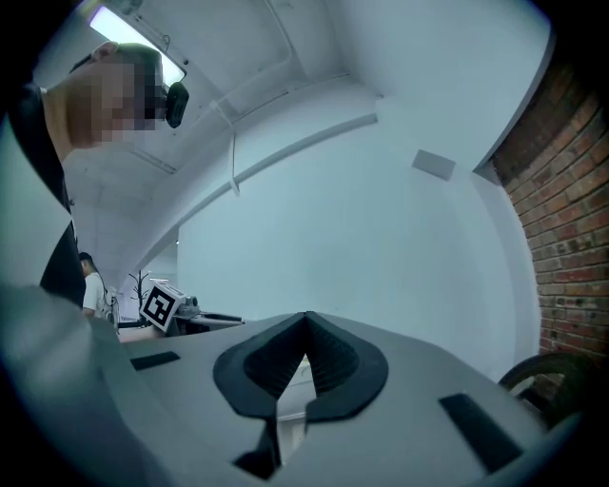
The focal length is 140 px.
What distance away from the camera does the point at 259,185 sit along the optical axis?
3.433 ft

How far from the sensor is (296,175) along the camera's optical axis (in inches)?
37.24

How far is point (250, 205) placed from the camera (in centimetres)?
103.1

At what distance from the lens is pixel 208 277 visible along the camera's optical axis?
3.422 feet

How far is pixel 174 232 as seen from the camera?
149.2 centimetres

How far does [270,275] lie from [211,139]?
83.23 inches

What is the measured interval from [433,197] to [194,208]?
2.002 meters

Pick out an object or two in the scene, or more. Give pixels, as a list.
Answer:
- strip light [128, 31]

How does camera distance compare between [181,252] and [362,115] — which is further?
[181,252]

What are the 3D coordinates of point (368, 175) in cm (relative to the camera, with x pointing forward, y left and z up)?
(77.2, -37.4, 40.0)

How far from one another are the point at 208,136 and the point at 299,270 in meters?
2.224

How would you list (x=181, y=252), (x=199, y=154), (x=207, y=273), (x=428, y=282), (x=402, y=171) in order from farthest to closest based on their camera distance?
(x=199, y=154) > (x=181, y=252) > (x=207, y=273) > (x=402, y=171) > (x=428, y=282)

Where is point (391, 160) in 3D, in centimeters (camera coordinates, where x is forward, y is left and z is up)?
(74.1, -52.9, 51.0)

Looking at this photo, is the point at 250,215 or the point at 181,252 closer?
the point at 250,215

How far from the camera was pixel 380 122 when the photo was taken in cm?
81.7

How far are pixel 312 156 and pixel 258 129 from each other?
0.760m

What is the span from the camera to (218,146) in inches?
55.44

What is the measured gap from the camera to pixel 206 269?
1.074 m
